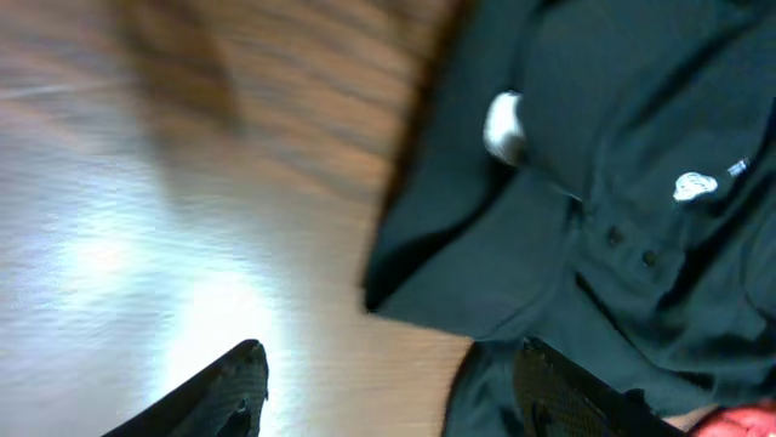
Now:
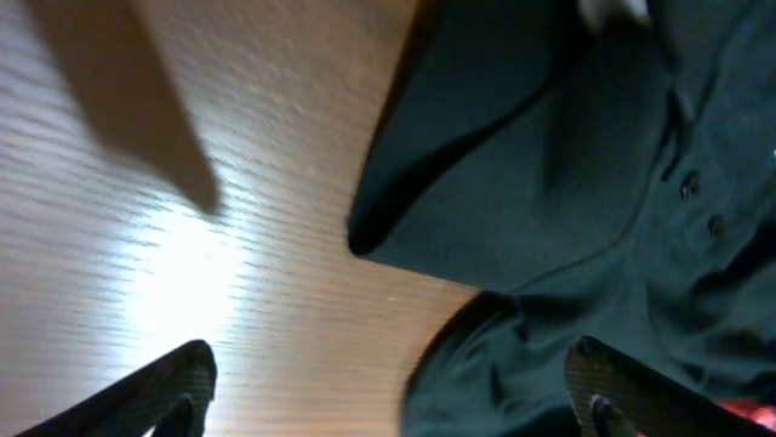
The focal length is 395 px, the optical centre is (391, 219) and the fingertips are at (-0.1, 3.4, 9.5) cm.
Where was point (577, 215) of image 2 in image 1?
[523, 274]
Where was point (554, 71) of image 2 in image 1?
[492, 189]
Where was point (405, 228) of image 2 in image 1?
[406, 291]
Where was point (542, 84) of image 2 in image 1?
[486, 198]
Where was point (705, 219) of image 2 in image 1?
[638, 255]
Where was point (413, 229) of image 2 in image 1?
[412, 292]
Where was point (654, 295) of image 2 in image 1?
[623, 317]
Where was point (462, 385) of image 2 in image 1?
[483, 426]
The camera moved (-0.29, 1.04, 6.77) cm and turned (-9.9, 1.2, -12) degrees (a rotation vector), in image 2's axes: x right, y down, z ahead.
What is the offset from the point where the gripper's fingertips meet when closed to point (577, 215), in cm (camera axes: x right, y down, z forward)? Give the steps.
Same point in image 1: (523, 274)
Lens distortion: small
With the camera's turn undone = (523, 274) rotated by (9.9, -1.2, 12) degrees = (505, 231)
Shift in x = 505 - 577 = -72 px
Pixels from centre = 505 - 391 = 114 px
Depth = (focal length * move right - pixels from centre * move ahead) / shift = (395 * (-0.29) - 114 * 6.77) / (-72) = (-114.55 - 771.78) / (-72) = -886.33 / (-72) = 12.3 cm
Right of the camera = (x - centre x) * depth / focal length = (577 - 391) * 12.3 / 395 = 5.8 cm
Down from the camera = (y - centre y) * depth / focal length = (215 - 219) * 12.3 / 395 = -0.1 cm
Offset = (right, down, depth) - fingertips = (5.8, -0.1, 12.3) - (-0.1, 3.4, 9.5) = (5.9, -3.5, 2.8) cm
Between the fingers? no
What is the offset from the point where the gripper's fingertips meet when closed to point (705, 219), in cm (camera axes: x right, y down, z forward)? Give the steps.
Same point in image 1: (638, 255)
Lens distortion: small
With the camera's turn undone = (638, 255) rotated by (9.9, -1.2, 12) degrees = (618, 236)
Shift in x = 618 - 705 = -87 px
Pixels from centre = 618 - 391 = 227 px
Depth = (focal length * move right - pixels from centre * move ahead) / shift = (395 * (-0.29) - 227 * 6.77) / (-87) = (-114.55 - 1536.79) / (-87) = -1651.34 / (-87) = 19.0 cm
Right of the camera ≈ 15.3 cm
Down from the camera ≈ 0.0 cm
Offset = (right, down, depth) - fingertips = (15.3, 0.0, 19.0) - (-0.1, 3.4, 9.5) = (15.4, -3.4, 9.5) cm
Between the fingers? no
